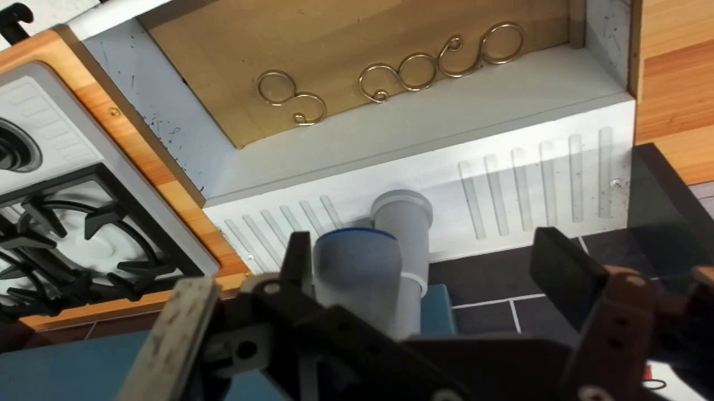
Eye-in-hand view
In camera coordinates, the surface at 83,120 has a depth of 30.3 centimeters.
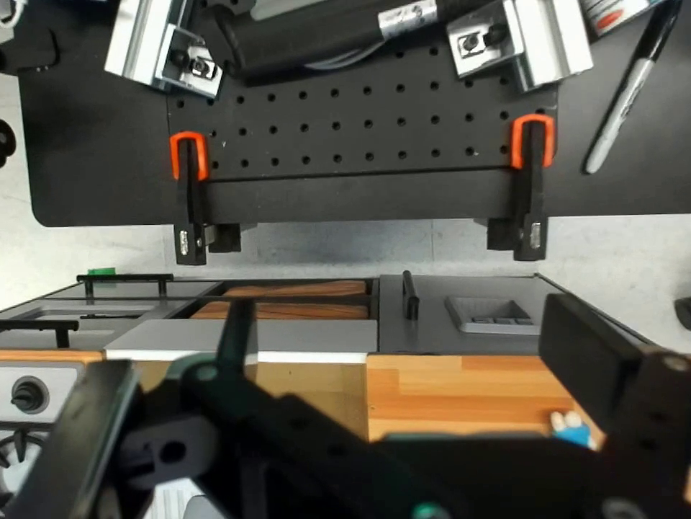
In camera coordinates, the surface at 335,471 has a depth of 7.8 centimeters.
